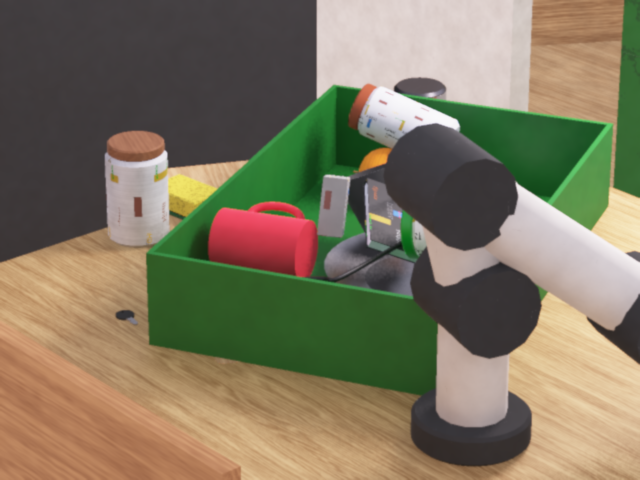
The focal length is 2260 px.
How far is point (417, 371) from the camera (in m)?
2.56
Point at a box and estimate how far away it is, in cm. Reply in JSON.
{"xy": [333, 206], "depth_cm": 275.4}
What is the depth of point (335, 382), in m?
2.60
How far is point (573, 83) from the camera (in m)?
6.18
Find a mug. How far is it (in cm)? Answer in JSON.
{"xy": [264, 240], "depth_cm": 271.9}
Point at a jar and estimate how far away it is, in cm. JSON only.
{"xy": [137, 189], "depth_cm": 290.0}
